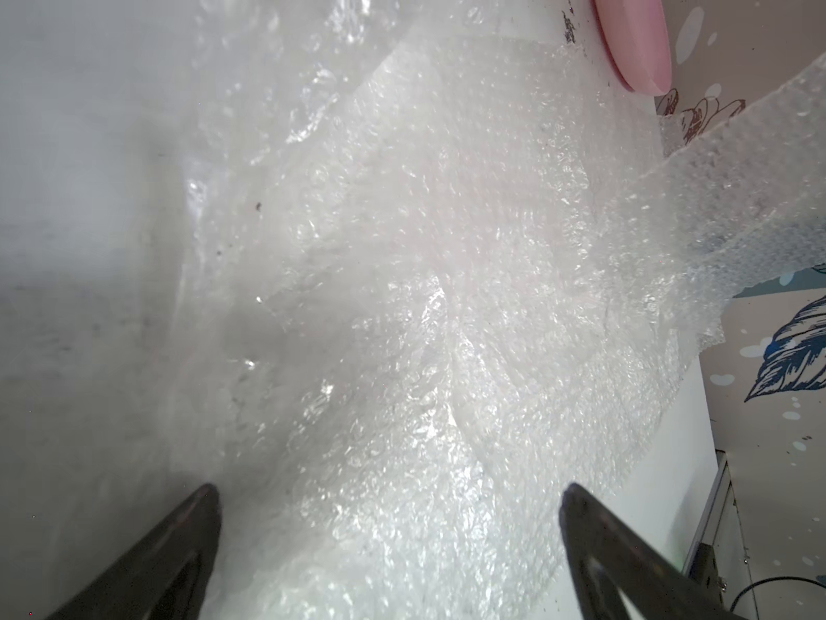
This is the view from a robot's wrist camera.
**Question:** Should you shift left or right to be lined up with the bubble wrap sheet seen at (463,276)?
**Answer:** right

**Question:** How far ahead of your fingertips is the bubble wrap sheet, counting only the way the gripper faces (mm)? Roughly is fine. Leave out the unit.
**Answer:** 98

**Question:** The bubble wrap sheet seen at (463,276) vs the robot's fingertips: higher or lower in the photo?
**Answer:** higher

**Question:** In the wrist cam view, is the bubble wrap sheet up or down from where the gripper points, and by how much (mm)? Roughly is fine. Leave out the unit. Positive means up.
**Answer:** 21

